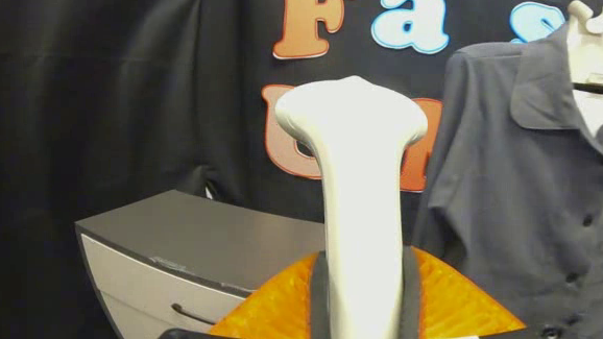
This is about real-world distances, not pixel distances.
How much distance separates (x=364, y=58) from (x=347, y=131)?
870 millimetres

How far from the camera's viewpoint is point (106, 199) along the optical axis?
833mm

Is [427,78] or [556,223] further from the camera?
[427,78]

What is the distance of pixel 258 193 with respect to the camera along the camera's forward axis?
3.737ft

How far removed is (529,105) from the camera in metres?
0.322

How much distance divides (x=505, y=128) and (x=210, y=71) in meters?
0.938

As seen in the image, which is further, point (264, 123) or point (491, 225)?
point (264, 123)

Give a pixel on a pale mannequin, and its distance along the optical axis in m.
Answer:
(593,42), 0.298 m

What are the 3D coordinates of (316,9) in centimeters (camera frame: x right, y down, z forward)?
(3.0, -55.2, 93.6)

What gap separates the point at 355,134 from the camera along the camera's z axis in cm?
14.6

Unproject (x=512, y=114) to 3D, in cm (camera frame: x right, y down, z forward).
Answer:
(23.7, -6.5, 32.9)

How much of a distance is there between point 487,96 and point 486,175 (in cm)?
10.6

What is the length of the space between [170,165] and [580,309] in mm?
1078

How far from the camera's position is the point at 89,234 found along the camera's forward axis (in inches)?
18.64

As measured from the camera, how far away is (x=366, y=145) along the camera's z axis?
0.471 ft

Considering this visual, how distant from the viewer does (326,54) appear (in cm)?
96.1

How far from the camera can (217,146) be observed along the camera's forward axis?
1105 millimetres

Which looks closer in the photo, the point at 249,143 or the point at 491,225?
the point at 491,225
